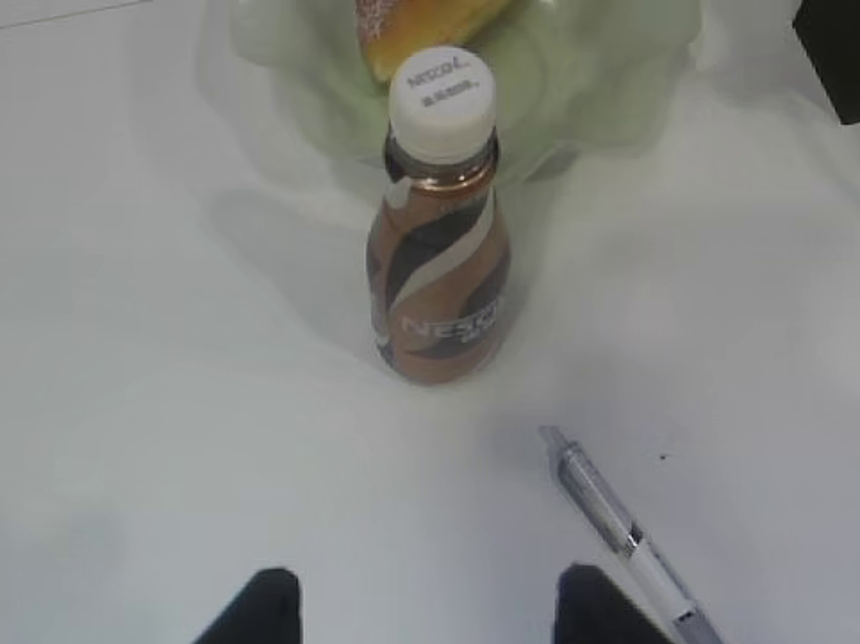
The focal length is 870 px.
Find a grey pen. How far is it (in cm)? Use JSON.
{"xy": [575, 471], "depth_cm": 37.5}
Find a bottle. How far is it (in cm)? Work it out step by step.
Position in the image: (439, 239)
Edges: (379, 215), (500, 215)
Apparent size = 500 - 379 = 121 px
Real size ≈ 4.3 cm
Depth = focal length × real size / apparent size = 870 × 4.3 / 121 = 30.9 cm
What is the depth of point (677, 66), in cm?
46.9
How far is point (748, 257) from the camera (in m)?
0.424
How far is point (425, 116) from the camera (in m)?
0.256
